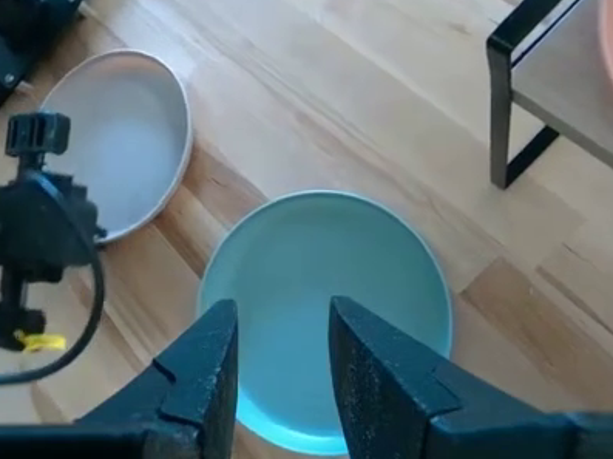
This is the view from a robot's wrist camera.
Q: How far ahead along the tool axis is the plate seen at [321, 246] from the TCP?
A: Around 10.2 in to go.
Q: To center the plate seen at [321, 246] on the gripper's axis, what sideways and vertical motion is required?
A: In gripper coordinates, pointing the fingers straight at the plate seen at [321, 246] calls for a shift of 2.1 in to the right and 3.4 in down.
